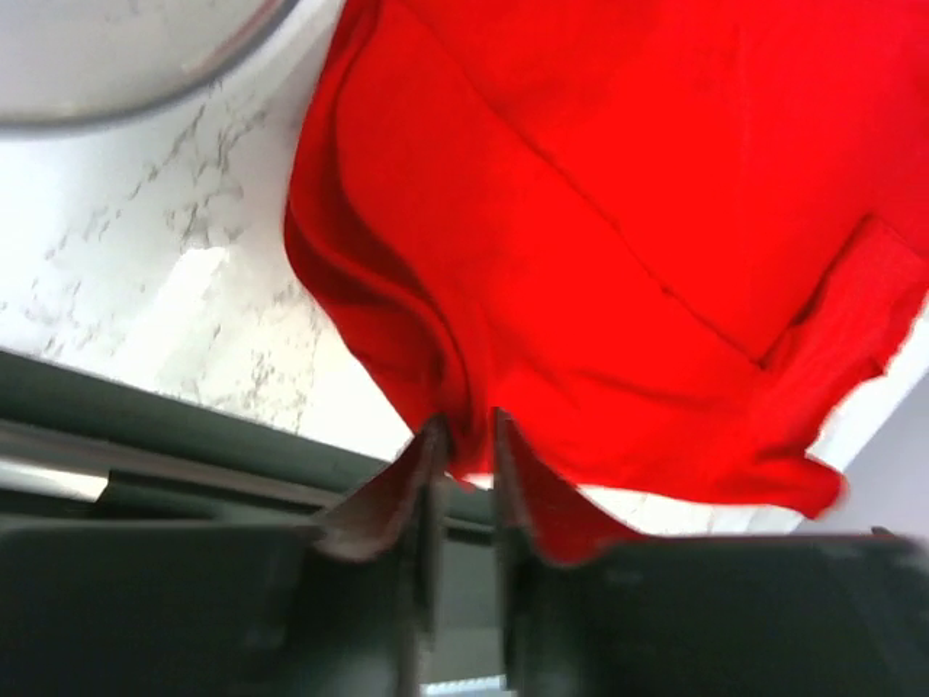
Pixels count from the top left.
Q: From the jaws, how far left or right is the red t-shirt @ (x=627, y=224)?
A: 7.3 centimeters right
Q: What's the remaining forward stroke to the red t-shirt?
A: ~13.0 centimeters
